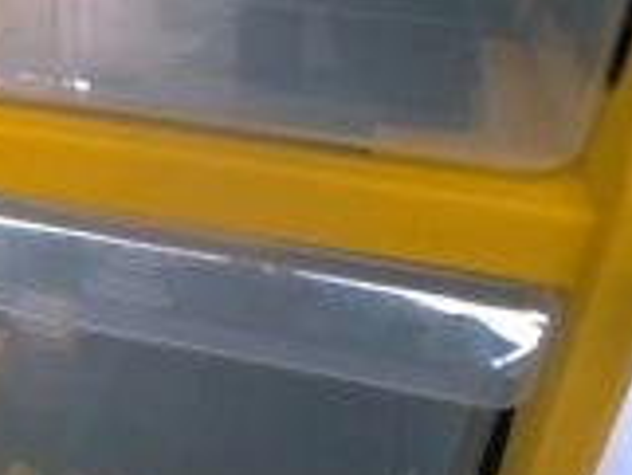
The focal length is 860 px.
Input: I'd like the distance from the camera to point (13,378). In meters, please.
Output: 0.151 meters
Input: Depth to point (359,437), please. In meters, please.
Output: 0.148 meters
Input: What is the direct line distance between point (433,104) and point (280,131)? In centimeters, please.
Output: 2.1 centimeters
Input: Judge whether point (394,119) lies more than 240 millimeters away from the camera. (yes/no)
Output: no
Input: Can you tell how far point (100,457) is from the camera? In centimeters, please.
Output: 15.7 centimeters
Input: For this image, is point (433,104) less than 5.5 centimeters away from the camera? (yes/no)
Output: no
